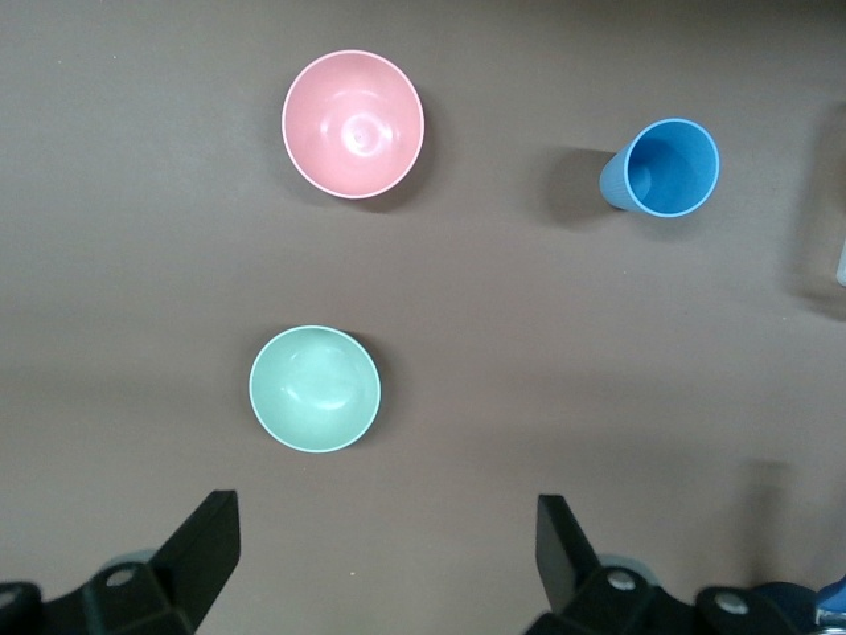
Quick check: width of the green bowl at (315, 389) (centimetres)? Somewhere near 13.7 cm.
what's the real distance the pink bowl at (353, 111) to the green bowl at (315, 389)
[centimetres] Roughly 29.9 cm.
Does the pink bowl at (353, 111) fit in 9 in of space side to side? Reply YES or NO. YES.
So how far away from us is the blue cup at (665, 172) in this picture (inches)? It's about 20.1 in away.
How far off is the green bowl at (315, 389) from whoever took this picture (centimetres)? It's roughly 57.4 cm from the lens.
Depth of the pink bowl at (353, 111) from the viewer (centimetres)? That's 51.9 cm.
